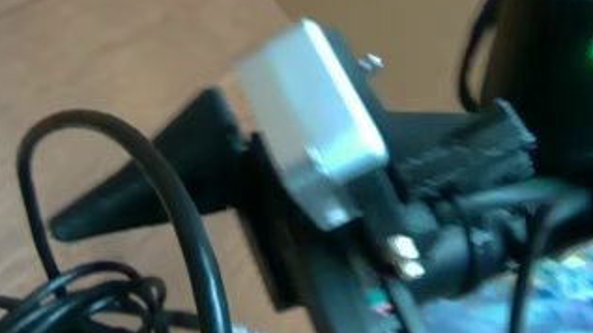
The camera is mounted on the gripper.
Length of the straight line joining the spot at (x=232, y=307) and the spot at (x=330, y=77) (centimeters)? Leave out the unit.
56.1
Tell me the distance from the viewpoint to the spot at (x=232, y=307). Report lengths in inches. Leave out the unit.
26.3
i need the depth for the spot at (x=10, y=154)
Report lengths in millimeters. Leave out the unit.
556
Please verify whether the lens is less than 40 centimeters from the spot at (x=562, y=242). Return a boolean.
true
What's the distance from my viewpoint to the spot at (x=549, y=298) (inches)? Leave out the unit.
42.6
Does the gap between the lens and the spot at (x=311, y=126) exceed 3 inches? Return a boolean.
true
